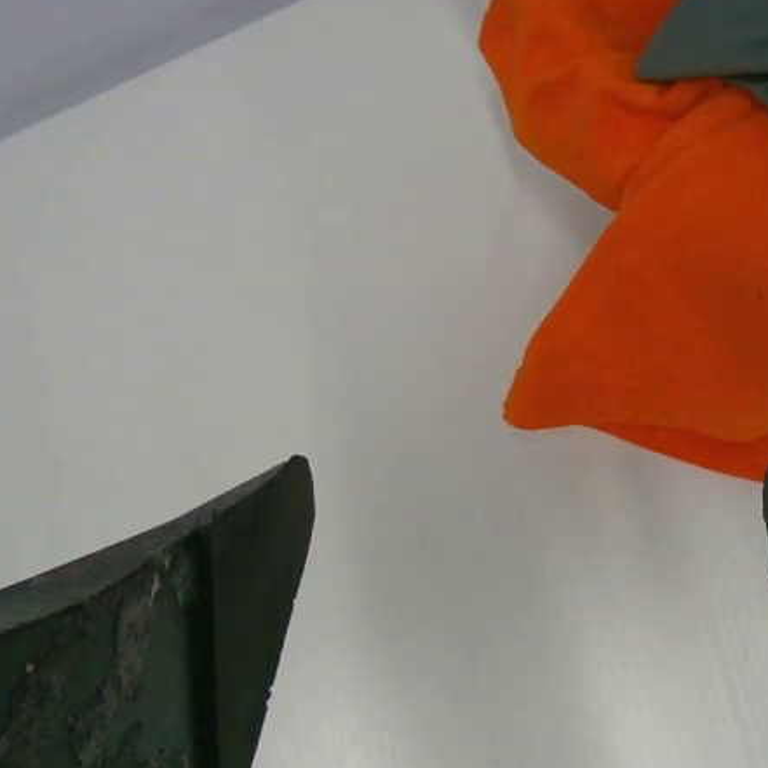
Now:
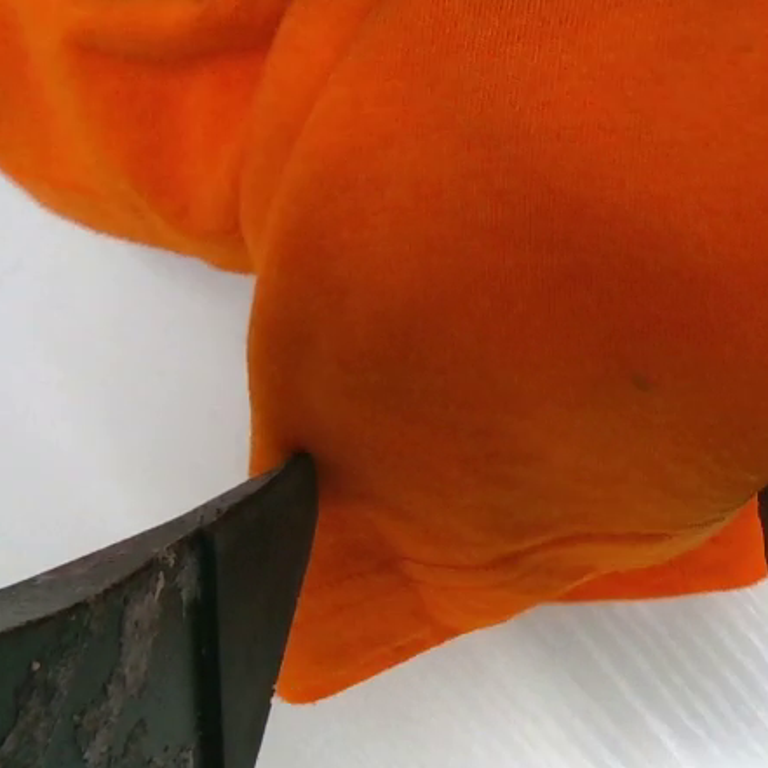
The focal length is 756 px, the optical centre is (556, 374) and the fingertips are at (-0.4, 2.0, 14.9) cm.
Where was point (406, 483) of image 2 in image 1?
[606, 349]
